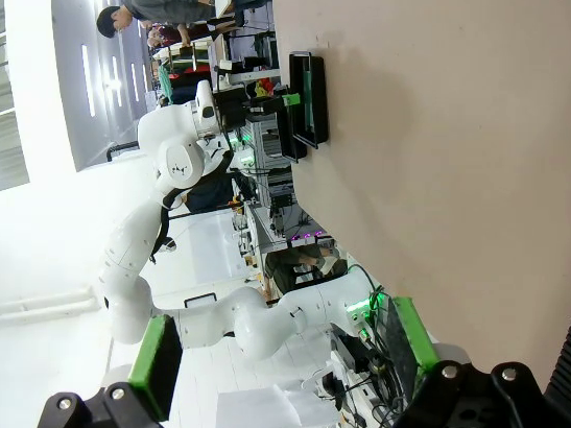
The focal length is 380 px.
**Question:** Of the two, pixel (433, 111) and pixel (258, 326), which is closest to the camera?
**Answer:** pixel (433, 111)

**Question:** Of the two, pixel (121, 92) and pixel (26, 82), which is closest to the camera?
**Answer:** pixel (26, 82)

**Question:** Of the two, pixel (282, 211) and pixel (364, 334), which is closest to the camera?
**Answer:** pixel (364, 334)

**Question:** What's the range from the camera to pixel (5, 99)?
**Answer:** 3.47 metres

**Question:** Q: distance between pixel (121, 92) and pixel (364, 334)?
**Answer:** 6.44 metres

